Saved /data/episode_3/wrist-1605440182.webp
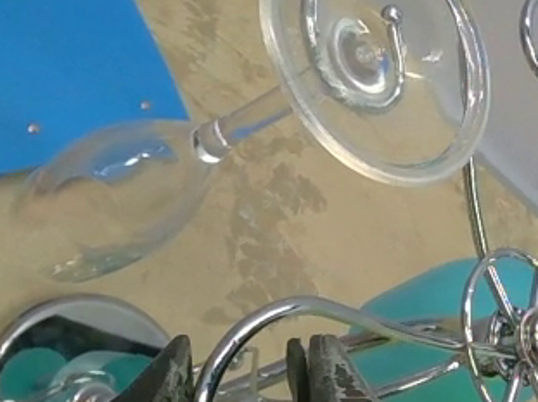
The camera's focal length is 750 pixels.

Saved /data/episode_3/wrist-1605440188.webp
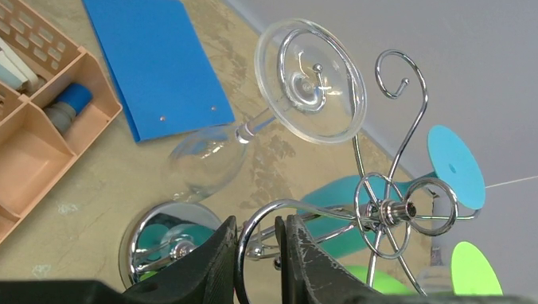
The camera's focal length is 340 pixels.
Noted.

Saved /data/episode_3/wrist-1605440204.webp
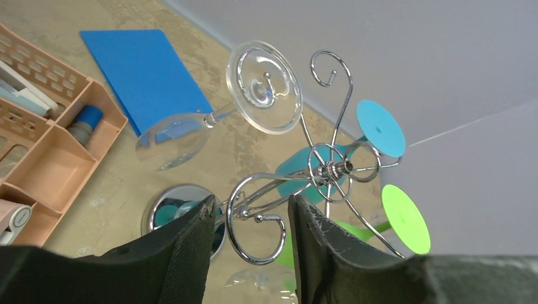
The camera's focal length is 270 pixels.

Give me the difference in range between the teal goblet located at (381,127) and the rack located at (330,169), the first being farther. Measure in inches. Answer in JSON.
{"value_in": 2.8}
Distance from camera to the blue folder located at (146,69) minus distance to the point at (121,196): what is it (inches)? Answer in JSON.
{"value_in": 3.7}
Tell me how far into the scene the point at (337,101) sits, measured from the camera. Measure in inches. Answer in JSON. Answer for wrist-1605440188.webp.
{"value_in": 7.3}
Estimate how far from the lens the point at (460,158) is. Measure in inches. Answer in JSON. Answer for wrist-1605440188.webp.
{"value_in": 11.1}
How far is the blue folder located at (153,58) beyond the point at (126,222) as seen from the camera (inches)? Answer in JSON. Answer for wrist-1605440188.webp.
{"value_in": 3.5}
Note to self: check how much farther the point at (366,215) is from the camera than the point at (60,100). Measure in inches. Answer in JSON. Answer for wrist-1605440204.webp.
{"value_in": 17.2}
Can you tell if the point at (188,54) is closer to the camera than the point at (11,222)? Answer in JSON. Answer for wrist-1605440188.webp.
{"value": false}
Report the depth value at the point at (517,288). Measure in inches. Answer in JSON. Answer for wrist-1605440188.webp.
{"value_in": 28.2}
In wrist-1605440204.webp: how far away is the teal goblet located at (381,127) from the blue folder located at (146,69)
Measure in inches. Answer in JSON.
{"value_in": 17.2}
